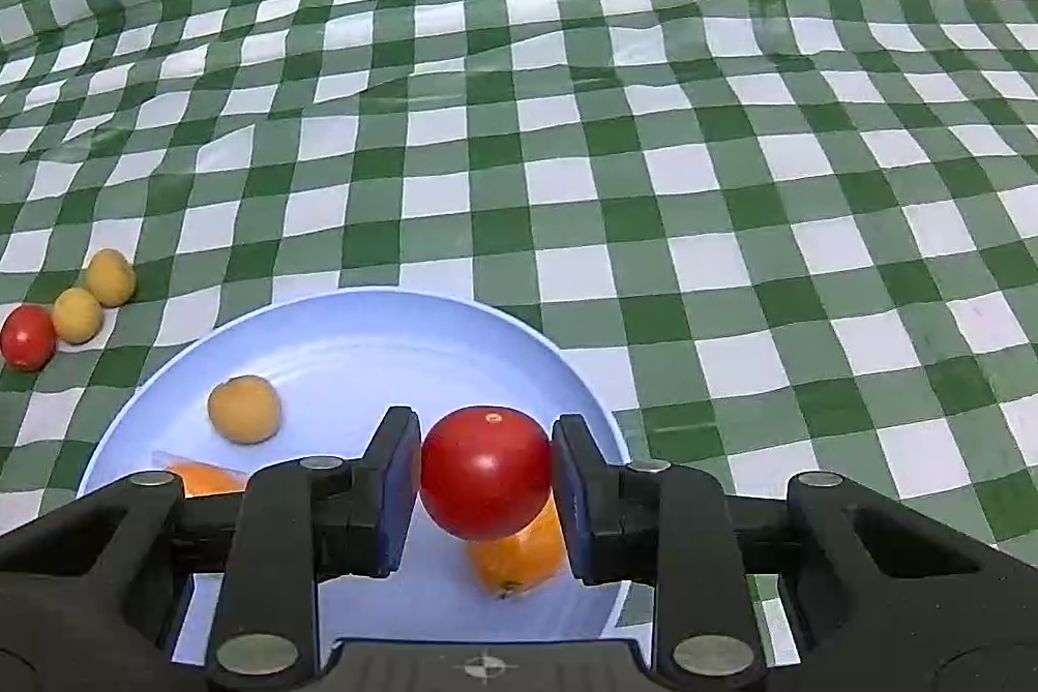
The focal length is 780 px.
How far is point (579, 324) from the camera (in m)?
0.321
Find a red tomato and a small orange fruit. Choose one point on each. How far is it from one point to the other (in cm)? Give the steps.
Red tomato: at (484, 477), depth: about 12.7 cm
Small orange fruit: at (507, 566), depth: about 22.5 cm
Difference in the image plane: about 6.0 cm
Depth difference = 22.5 - 12.7 = 9.8 cm
Straight-line distance = sqrt(difference in the image plane^2 + depth difference^2) = sqrt(6.0^2 + 9.8^2) = 11.5 cm
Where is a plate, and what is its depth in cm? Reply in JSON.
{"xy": [347, 356], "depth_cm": 30.9}
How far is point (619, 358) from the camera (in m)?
0.308
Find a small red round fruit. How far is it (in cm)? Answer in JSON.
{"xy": [25, 337], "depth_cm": 32.2}
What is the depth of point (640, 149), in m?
0.390
